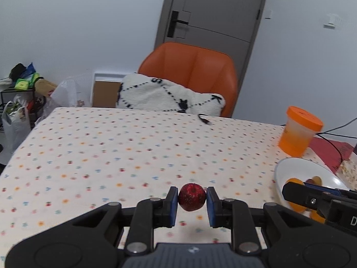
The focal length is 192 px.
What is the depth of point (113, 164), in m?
0.29
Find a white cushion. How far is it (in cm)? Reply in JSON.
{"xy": [169, 94], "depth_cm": 80.4}
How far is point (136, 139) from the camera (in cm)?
36.0
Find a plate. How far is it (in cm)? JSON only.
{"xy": [300, 167], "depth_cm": 34.8}
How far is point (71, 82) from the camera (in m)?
1.22
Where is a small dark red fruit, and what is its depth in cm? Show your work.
Position in the image: (192, 196)
Edge pixels: (192, 182), (192, 211)
Apparent span = 211 - 182 = 29 px
Actual span: about 2.4 cm
Depth = focal length * actual span / apparent span = 192 * 2.4 / 29 = 15.9 cm
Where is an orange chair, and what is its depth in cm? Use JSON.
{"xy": [194, 69], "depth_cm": 89.9}
